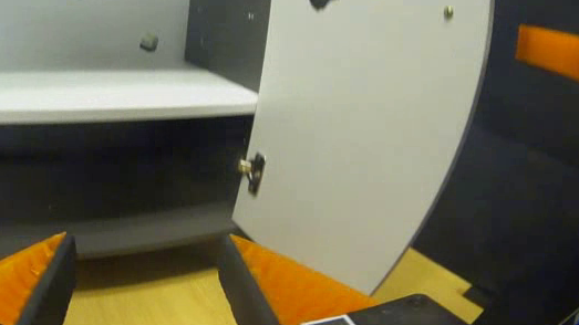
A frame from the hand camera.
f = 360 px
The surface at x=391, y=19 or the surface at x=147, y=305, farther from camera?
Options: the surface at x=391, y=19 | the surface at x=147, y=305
the surface at x=147, y=305
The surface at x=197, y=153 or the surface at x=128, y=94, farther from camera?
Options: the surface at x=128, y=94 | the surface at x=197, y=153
the surface at x=197, y=153
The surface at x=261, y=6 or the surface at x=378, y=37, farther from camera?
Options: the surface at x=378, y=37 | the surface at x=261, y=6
the surface at x=261, y=6
